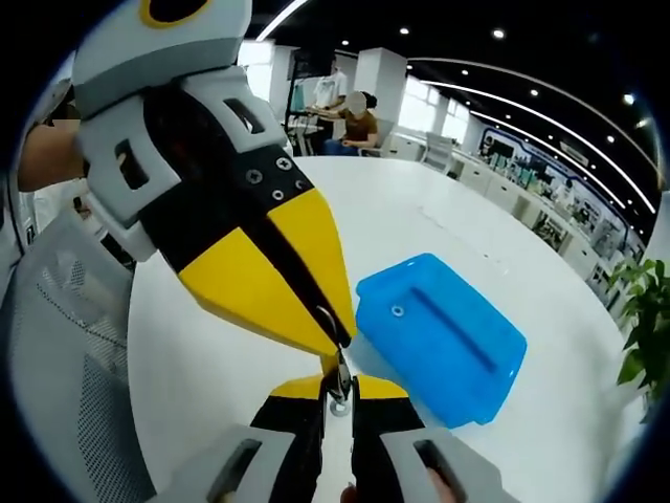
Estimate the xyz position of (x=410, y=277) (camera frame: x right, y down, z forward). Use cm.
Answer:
(8.8, 1.5, 25.7)

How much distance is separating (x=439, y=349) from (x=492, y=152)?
506.7 centimetres

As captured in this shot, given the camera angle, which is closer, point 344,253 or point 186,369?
point 186,369

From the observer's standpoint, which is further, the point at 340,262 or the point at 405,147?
the point at 405,147

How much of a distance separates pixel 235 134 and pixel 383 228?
354mm

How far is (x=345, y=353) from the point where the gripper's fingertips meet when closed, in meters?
0.078

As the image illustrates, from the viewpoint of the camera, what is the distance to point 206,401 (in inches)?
5.32

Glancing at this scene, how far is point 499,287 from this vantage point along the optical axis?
31.7 centimetres

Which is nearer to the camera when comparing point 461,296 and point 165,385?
point 165,385

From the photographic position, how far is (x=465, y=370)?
19.1 centimetres

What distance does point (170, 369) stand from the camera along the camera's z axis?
14.5cm

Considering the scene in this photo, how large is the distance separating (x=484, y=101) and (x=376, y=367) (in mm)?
6118

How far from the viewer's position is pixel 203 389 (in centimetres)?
14.3

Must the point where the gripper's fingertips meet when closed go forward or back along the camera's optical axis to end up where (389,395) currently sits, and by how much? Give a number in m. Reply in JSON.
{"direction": "back", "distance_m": 0.048}

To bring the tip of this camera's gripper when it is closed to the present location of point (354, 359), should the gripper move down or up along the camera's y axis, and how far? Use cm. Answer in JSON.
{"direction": "down", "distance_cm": 2.8}

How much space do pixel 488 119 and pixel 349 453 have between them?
683.8cm

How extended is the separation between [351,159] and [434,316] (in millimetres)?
713

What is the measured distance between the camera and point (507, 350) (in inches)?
6.99

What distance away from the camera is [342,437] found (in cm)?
13.7

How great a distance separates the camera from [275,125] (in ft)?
0.230

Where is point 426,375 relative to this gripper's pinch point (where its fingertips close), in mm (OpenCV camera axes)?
(69, 30, 31)

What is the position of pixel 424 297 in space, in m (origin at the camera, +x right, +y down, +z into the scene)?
(0.109, 0.041, 0.264)

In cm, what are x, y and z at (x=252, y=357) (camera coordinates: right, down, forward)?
(-7.8, 8.5, 17.9)

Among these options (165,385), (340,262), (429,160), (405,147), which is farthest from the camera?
(405,147)

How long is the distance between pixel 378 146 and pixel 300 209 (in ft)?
7.657

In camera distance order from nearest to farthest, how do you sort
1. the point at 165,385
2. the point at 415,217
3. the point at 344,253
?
1. the point at 165,385
2. the point at 344,253
3. the point at 415,217

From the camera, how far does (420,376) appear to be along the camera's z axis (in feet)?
0.534
